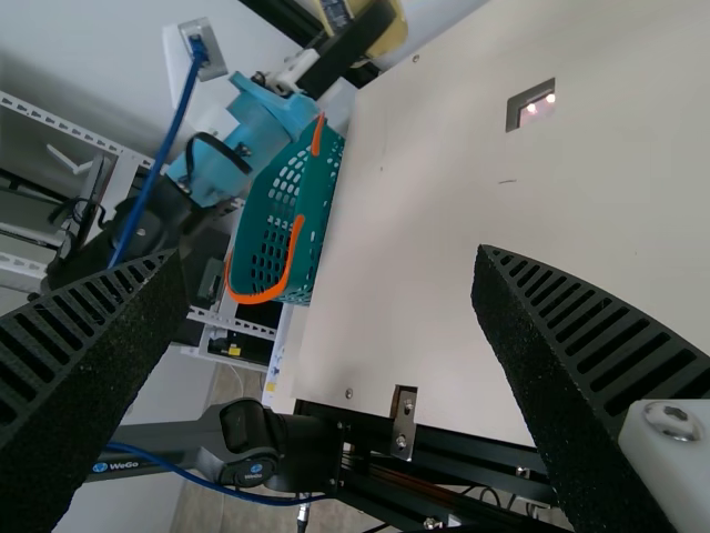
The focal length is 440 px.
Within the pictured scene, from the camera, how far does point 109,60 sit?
102.1 centimetres

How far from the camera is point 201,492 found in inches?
98.88

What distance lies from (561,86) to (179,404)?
108.71 inches

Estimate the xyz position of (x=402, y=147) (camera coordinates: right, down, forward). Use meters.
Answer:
(0.074, -0.190, 0.697)

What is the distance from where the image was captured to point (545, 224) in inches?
17.71

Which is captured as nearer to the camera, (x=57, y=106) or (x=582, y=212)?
(x=582, y=212)

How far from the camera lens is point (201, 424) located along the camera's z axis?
498mm

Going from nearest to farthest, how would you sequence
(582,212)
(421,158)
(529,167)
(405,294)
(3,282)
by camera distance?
(582,212)
(529,167)
(405,294)
(421,158)
(3,282)

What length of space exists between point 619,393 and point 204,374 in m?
2.958

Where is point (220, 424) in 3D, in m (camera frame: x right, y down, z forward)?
(-0.158, 0.184, 0.503)

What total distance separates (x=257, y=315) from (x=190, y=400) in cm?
158.9

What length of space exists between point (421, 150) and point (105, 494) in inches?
107.24

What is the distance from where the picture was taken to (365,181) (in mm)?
747

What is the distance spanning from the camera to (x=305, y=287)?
2.607 ft

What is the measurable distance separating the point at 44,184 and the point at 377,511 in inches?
59.91

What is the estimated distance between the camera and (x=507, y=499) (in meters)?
0.405

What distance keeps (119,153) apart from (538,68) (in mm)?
1102

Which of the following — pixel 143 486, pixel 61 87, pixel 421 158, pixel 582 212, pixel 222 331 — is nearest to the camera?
pixel 582 212

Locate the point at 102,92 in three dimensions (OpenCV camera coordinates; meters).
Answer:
(-0.676, -0.462, 1.149)

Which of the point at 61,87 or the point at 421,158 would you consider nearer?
the point at 421,158

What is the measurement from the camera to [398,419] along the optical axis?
1.712ft

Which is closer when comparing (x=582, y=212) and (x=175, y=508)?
(x=582, y=212)

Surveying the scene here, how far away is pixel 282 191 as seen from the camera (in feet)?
3.430
